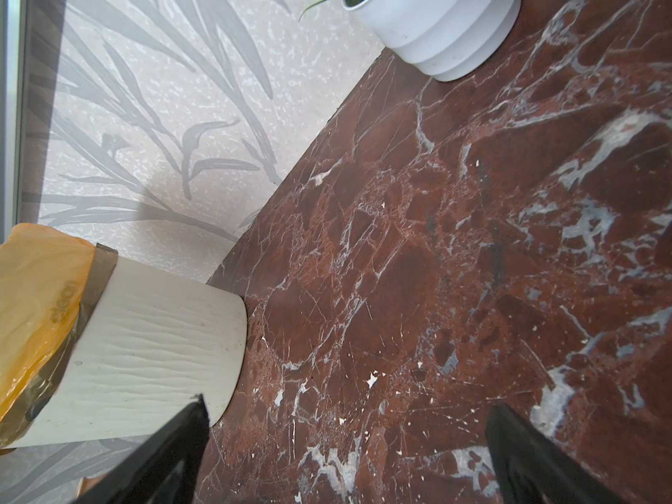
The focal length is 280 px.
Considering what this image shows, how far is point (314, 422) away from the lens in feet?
0.947

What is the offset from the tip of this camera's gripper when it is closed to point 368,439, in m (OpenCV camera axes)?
(0.026, 0.094, 0.139)

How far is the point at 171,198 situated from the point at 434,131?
21.44 inches

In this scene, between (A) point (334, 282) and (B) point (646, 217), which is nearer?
(B) point (646, 217)

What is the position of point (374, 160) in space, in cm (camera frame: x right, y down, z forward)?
(4.6, -10.5, 34.7)

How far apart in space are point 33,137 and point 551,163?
28.14 inches

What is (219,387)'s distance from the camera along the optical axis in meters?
0.431

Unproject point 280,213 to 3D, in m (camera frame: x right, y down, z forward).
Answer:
(-0.102, -0.064, 0.522)

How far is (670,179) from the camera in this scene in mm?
141

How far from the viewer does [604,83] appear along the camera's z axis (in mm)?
178

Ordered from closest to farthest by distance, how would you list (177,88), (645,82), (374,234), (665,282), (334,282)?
1. (665,282)
2. (645,82)
3. (374,234)
4. (334,282)
5. (177,88)

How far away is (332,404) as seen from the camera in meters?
0.277

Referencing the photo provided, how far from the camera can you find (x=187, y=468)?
0.273 ft

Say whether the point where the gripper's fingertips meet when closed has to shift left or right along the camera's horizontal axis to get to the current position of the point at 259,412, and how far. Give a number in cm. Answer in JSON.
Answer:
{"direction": "left", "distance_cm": 10.1}

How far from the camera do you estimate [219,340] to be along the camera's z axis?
437mm

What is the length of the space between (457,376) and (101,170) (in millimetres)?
661

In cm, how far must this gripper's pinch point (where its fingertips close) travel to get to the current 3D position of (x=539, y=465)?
5.5

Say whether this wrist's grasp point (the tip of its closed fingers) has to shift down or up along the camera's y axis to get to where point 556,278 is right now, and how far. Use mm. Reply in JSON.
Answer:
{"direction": "up", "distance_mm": 36}

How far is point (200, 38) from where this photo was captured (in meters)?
0.407

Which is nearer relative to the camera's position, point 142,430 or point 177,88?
point 142,430

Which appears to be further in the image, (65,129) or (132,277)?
(65,129)

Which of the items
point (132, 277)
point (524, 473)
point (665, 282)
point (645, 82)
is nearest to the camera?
point (524, 473)

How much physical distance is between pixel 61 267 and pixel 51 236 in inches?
2.21

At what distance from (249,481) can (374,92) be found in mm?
497

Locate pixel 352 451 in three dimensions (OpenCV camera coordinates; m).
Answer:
(0.014, 0.161, 0.242)

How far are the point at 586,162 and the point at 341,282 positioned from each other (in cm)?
22.9

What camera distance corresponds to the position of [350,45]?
42.5cm
